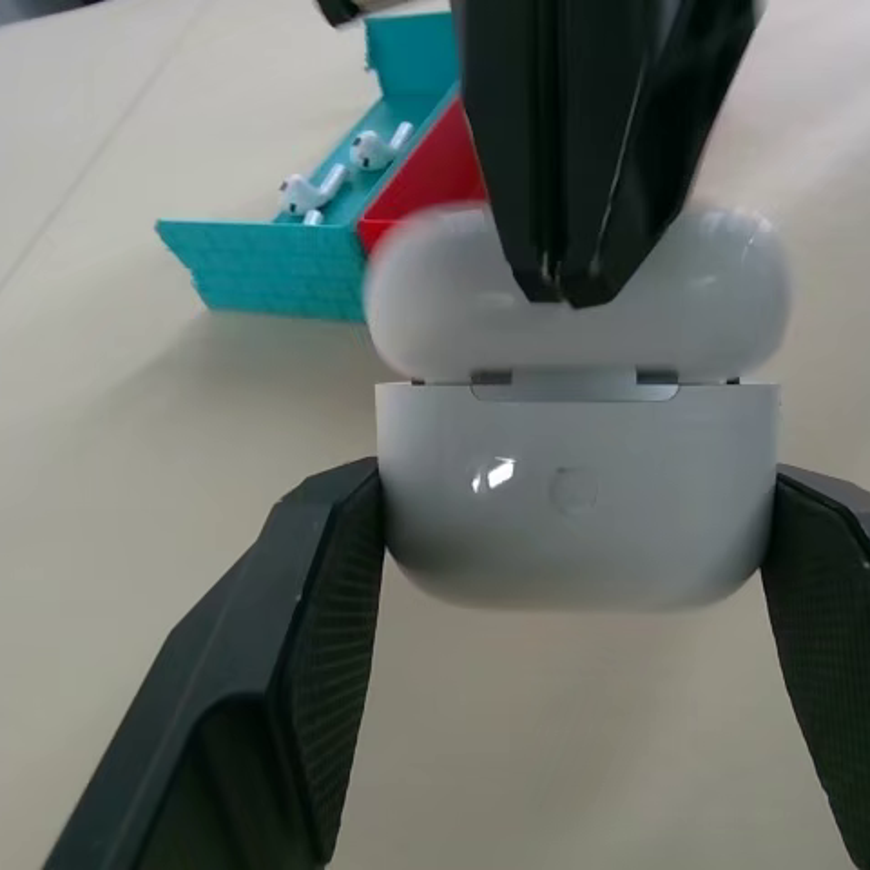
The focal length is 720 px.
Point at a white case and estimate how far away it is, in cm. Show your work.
Location: (575, 497)
Endpoints: (377, 408), (775, 411)
Size in pixels = sqrt((775 - 377)**2 + (411 - 408)**2) = 398 px
True size ~ 4.9 cm
Distance = focal length * true size / size in pixels = 720 * 4.9 / 398 = 8.9 cm
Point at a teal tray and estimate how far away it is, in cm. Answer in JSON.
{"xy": [316, 252], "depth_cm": 23.5}
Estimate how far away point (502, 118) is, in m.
0.07
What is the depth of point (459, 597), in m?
0.09
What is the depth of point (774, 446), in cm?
8.9
